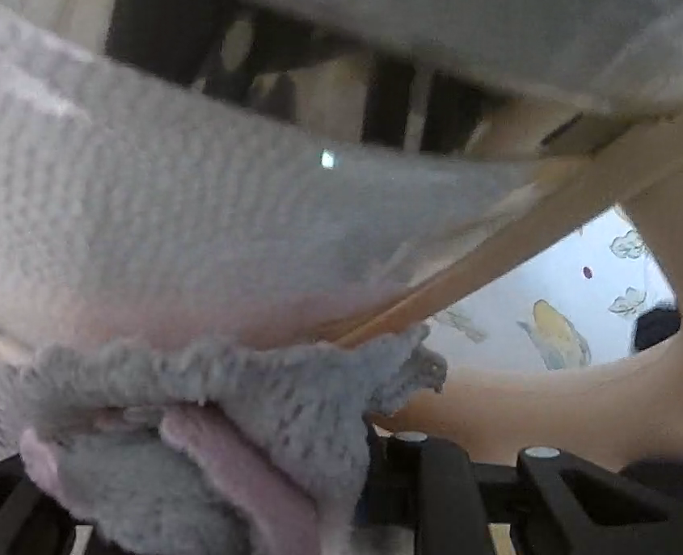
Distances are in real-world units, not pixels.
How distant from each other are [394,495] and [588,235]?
0.213 metres

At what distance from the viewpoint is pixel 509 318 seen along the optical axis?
22.5cm

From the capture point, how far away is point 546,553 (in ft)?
0.248

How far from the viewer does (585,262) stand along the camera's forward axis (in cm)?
26.1

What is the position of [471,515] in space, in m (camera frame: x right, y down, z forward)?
(0.018, 0.032, 0.077)

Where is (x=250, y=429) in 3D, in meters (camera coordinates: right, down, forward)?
(-0.013, 0.023, 0.090)

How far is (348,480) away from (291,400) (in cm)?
1.6

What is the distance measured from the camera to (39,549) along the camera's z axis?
0.069 meters

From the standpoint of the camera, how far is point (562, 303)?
0.243m

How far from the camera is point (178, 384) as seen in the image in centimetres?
8.6

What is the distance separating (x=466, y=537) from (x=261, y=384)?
3.8 centimetres

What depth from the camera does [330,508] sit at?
94mm

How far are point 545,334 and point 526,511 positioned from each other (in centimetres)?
15.3

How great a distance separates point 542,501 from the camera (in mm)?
80

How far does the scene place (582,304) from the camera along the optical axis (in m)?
0.249

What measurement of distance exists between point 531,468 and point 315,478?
3.4cm

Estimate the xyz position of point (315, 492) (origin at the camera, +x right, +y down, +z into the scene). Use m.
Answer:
(-0.004, 0.034, 0.093)
